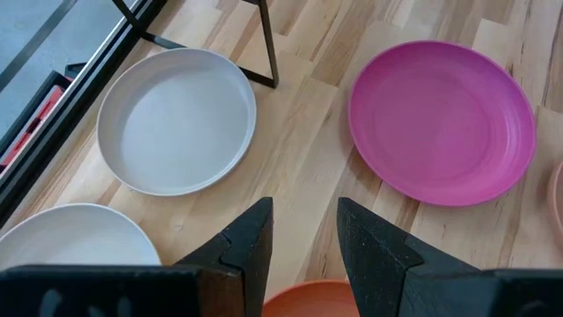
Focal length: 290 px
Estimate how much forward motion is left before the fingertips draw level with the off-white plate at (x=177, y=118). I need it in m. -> 0.249 m
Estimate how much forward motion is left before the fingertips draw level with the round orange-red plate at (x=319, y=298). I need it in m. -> 0.112 m
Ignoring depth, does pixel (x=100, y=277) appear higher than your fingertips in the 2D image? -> No
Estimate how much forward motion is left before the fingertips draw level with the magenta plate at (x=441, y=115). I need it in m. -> 0.234 m
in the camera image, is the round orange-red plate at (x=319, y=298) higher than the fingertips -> No
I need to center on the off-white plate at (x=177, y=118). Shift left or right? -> Left
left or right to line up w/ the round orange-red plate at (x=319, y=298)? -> Right
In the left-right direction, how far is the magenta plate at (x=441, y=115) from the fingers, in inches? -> Right 6.8 in
